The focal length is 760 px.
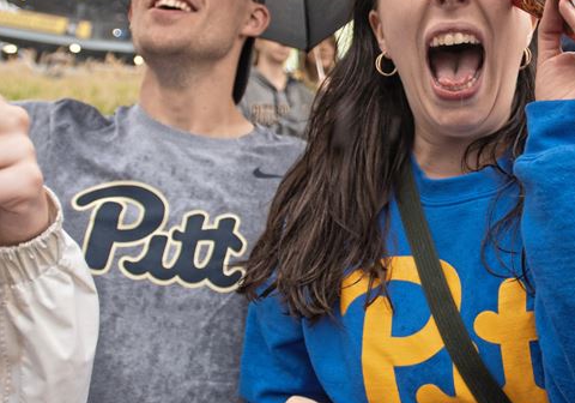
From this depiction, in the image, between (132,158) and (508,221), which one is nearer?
(508,221)

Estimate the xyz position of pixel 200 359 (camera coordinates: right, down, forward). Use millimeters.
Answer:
(-207, 386, 1926)

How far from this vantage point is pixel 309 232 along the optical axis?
1.70 m

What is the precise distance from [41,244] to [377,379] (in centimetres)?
71

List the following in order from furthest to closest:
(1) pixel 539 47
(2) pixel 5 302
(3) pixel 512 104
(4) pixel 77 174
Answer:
(4) pixel 77 174
(3) pixel 512 104
(1) pixel 539 47
(2) pixel 5 302

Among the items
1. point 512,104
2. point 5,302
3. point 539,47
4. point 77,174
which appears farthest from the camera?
point 77,174

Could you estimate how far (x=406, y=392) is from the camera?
4.84 feet

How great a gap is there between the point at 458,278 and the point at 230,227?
719mm

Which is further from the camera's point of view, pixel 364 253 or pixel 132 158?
pixel 132 158

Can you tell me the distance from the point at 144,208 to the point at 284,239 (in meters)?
0.47

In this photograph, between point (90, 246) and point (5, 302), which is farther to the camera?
point (90, 246)

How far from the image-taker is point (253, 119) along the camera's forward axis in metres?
5.22

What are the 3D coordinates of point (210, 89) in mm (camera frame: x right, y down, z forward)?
(-225, -338, 2289)

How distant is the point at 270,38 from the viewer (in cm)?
277

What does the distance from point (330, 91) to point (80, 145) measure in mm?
716

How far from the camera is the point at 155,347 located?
1926 mm

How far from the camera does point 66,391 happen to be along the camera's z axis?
1.22 meters

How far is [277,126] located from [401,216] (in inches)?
150

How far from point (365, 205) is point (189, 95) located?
789 mm

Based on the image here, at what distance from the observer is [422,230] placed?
5.19 feet

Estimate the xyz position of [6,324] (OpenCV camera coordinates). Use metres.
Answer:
(-0.40, 0.18, 1.16)

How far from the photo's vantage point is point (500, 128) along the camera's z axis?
1.69 m

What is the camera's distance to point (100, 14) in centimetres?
1379
